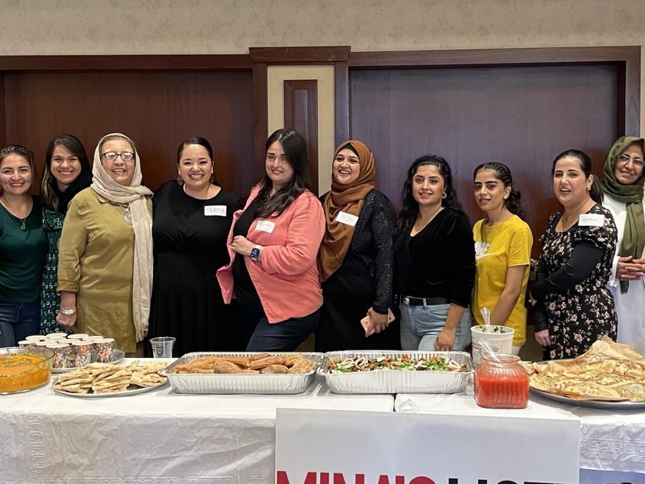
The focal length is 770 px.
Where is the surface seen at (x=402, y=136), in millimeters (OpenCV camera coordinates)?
(444, -590, 4251)

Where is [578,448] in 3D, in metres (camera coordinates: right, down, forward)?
(0.64, 0.51, 1.92)

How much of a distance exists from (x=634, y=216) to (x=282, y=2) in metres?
2.11

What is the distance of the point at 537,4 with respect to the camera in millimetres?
3935

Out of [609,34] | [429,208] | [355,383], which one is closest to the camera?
[355,383]

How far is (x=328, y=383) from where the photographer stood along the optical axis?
89.9 inches

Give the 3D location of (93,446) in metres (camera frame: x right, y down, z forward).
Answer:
(-0.62, 0.55, 2.16)

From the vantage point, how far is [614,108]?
407 cm

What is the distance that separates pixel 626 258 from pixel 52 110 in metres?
3.20

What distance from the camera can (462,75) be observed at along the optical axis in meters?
4.17

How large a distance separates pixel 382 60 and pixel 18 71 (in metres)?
2.06

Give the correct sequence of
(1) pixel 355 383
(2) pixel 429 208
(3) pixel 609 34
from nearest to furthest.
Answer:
(1) pixel 355 383 → (2) pixel 429 208 → (3) pixel 609 34

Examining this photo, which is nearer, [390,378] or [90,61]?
[390,378]

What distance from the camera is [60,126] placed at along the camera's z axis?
4.48m

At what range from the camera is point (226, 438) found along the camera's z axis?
6.94 feet

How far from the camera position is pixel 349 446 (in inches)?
79.7

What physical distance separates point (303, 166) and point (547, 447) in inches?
65.7

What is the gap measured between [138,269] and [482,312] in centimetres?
171

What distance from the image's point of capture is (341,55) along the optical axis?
403cm

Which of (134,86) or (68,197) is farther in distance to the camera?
(134,86)

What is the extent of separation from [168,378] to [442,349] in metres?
1.27

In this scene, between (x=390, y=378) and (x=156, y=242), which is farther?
(x=156, y=242)

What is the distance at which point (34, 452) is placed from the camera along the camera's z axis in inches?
86.2
